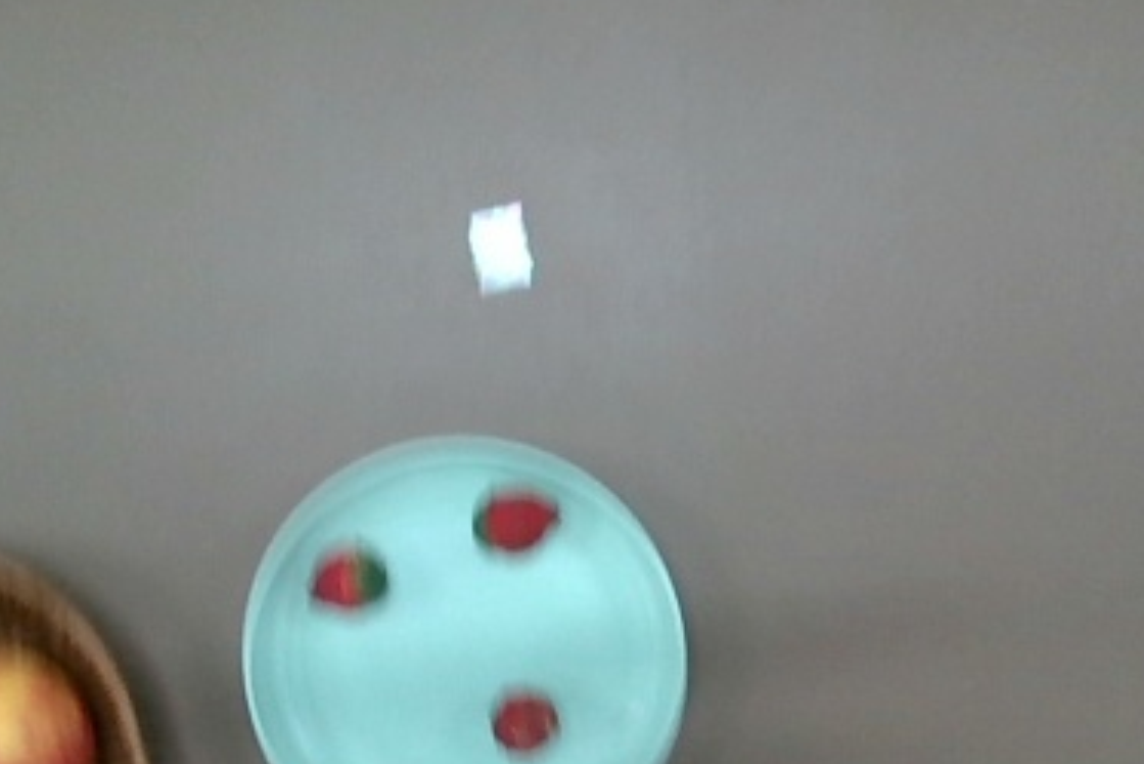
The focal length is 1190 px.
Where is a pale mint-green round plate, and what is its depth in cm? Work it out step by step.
Position in the image: (378, 694)
Opposite edges: (246, 685), (682, 637)
Size in the image = sqrt((682 - 246)^2 + (685 - 637)^2) = 439 px
Actual size: about 19.7 cm
Depth = focal length * actual size / size in the image = 1190 * 19.7 / 439 = 53.4 cm
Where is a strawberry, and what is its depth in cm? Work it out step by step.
Position in the image: (513, 517)
Opposite edges: (473, 521), (556, 521)
Size in the image = 556 - 473 = 83 px
Actual size: about 3.8 cm
Depth = focal length * actual size / size in the image = 1190 * 3.8 / 83 = 54.5 cm
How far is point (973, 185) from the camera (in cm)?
54.5
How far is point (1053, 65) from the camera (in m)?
0.54
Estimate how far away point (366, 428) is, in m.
0.55
